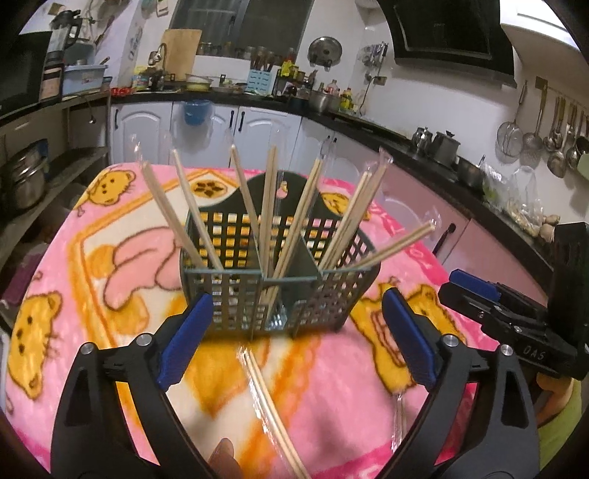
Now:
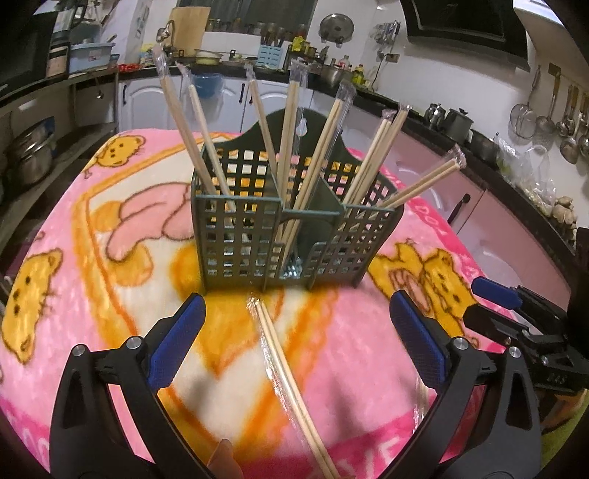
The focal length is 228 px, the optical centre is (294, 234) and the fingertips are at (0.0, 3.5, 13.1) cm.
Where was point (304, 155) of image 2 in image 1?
[286, 215]
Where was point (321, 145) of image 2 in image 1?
[301, 206]
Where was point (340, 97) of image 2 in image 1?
[321, 156]
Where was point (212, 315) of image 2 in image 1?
[205, 363]
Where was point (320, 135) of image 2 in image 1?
[300, 197]
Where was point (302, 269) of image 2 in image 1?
[286, 319]
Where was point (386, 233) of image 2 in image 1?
[364, 286]
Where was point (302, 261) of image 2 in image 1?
[286, 310]
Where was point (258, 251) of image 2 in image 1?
[244, 311]
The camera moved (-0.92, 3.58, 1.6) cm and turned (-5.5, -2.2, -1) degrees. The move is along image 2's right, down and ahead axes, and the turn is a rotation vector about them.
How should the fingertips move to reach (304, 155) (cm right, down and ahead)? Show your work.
Match in image 1: (286, 215)
Lens distortion: too large to triangulate
Depth ~ 21.2 cm
Right of the camera ~ 1.0 cm
Down from the camera ~ -7.7 cm
Offset = (right, down, depth) - fingertips = (1.0, -7.7, 21.2) - (0.0, 3.5, 13.1) = (1.0, -11.2, 8.1) cm
If I closed now, would that point be between the fingertips? no
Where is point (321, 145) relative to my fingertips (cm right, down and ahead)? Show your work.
Match in image 1: (301, 206)
Lens distortion: too large to triangulate
Depth ~ 19.4 cm
Right of the camera ~ 2.4 cm
Down from the camera ~ -8.1 cm
Offset = (right, down, depth) - fingertips = (2.4, -8.1, 19.4) - (0.0, 3.5, 13.1) = (2.4, -11.6, 6.3) cm
If I closed now, would that point be between the fingertips? no
